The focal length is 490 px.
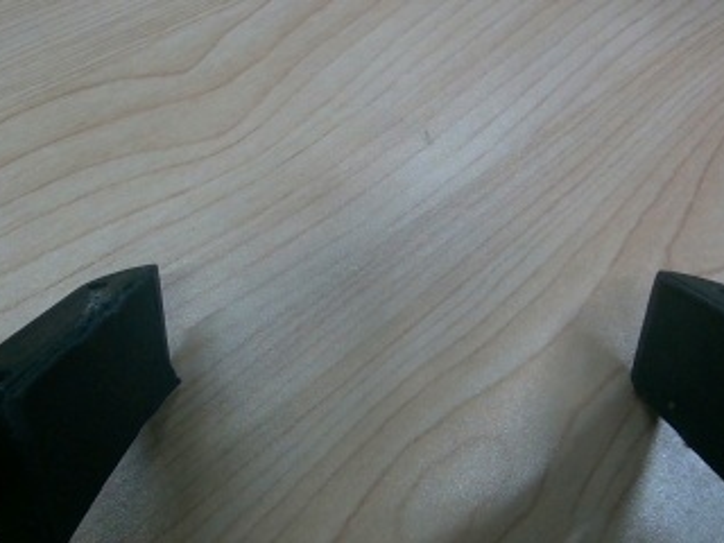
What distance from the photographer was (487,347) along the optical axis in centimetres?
10.0

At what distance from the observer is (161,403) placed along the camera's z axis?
0.310 ft

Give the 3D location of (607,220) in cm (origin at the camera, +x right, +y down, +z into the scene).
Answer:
(5.6, -1.2, 11.3)

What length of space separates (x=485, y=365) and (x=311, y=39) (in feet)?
0.326

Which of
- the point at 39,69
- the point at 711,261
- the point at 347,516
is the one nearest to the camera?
the point at 347,516

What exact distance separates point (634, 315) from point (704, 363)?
3.1cm

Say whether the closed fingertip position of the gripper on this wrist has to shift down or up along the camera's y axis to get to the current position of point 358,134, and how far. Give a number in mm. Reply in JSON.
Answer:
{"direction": "up", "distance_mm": 42}

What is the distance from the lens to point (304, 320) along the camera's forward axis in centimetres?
10.2

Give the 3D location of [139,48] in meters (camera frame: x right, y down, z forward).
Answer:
(-0.062, -0.062, 0.134)

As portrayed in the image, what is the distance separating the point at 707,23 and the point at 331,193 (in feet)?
0.397

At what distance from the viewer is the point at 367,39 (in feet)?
0.447

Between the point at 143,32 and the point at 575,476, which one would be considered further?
the point at 143,32

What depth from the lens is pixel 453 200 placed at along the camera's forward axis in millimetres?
114

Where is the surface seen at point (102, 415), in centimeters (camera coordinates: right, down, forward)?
(-3.6, 2.0, 6.8)

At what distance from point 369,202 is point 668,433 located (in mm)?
76

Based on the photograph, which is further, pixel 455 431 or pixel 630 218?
pixel 630 218

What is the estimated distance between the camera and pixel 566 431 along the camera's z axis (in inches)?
3.66

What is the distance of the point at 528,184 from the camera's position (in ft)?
0.382

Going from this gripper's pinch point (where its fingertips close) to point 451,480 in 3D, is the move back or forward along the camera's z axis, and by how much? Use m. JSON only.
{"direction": "back", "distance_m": 0.025}

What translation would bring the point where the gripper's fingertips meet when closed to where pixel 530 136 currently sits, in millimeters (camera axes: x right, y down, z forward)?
(34, -41, 9)

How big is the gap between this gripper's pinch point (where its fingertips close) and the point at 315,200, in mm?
31

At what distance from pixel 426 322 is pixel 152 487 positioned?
0.060 m

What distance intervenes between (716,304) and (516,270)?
40mm

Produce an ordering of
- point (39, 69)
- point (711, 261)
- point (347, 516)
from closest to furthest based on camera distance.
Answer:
point (347, 516) → point (711, 261) → point (39, 69)

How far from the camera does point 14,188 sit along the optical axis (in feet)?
0.374

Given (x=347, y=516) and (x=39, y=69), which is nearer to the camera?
(x=347, y=516)

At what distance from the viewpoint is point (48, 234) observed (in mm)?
109
